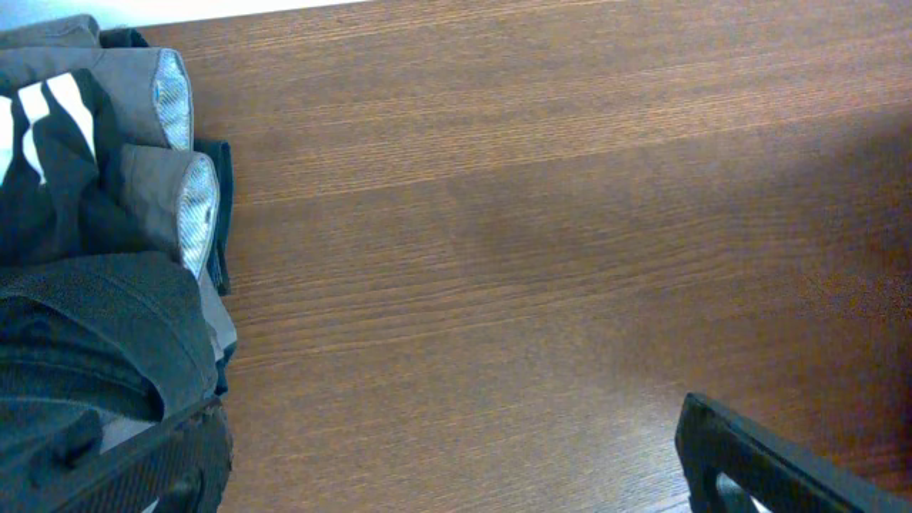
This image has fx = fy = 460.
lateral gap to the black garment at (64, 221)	left: 7 inches
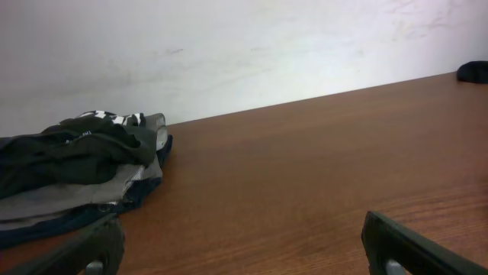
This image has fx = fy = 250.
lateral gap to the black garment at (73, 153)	left: 9 inches
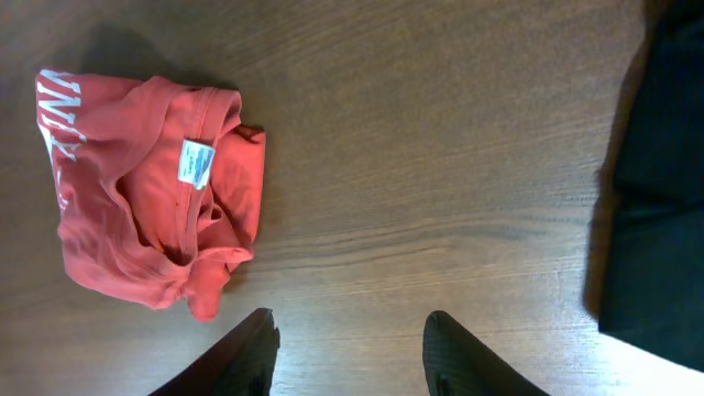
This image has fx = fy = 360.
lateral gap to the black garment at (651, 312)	right: 7 inches
